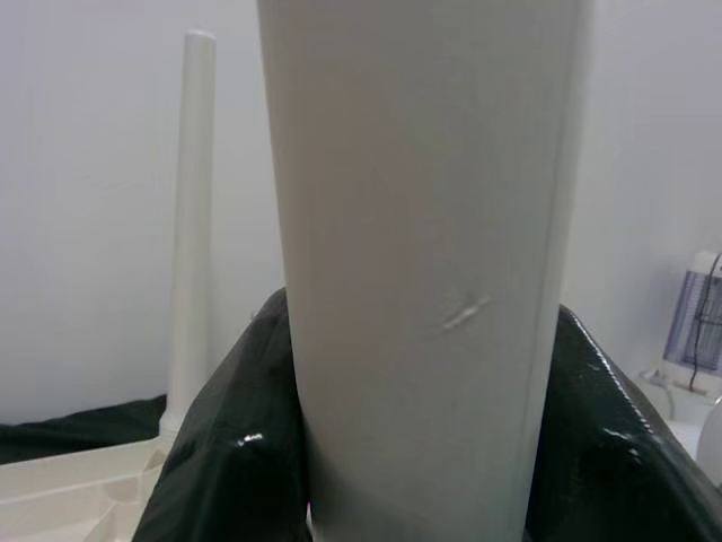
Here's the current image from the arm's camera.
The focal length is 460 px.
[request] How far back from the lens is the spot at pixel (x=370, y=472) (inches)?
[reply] 2.3in.
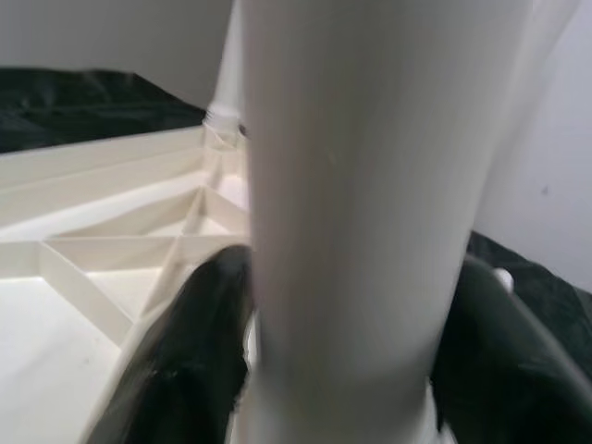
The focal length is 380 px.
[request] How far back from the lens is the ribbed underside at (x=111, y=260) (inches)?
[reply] 10.9in.
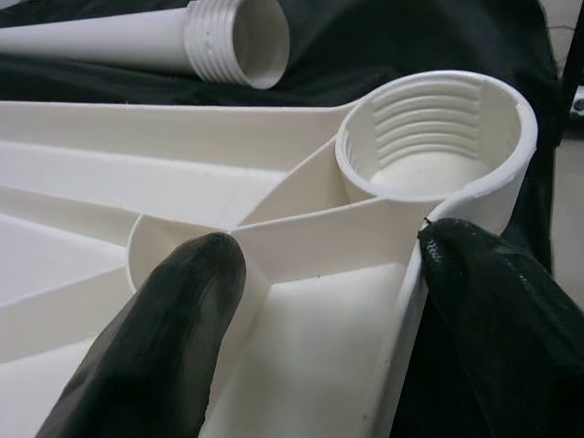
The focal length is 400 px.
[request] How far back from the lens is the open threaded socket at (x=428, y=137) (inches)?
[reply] 5.2in.
